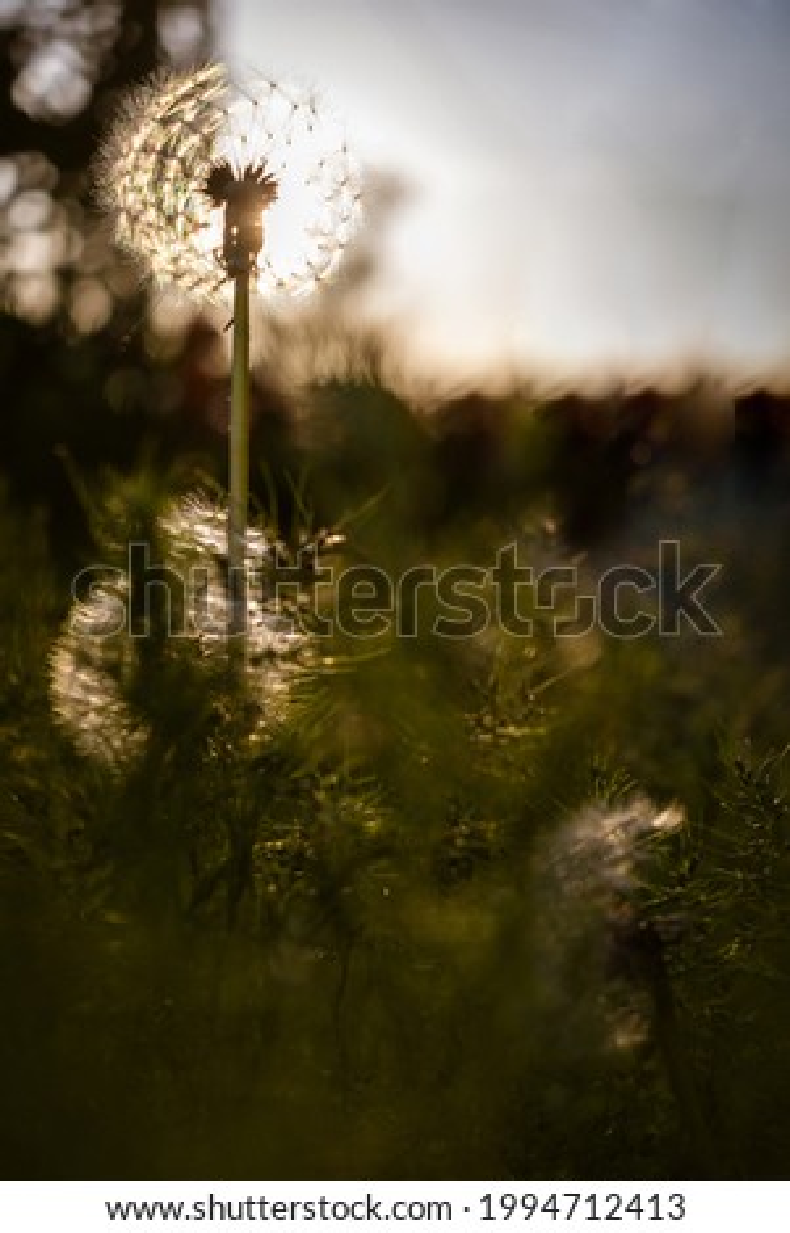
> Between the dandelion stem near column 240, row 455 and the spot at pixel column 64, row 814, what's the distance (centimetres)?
8.2 cm
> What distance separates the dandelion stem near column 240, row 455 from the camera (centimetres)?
54.6 cm
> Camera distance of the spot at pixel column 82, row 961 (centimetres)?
51.9 cm
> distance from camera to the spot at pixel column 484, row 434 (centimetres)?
58.4 cm
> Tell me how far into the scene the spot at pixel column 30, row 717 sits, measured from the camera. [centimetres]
53.5 cm
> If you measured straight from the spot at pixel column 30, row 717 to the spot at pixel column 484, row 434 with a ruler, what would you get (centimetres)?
12.0 cm
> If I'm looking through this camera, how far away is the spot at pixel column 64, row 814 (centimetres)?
52.2 cm
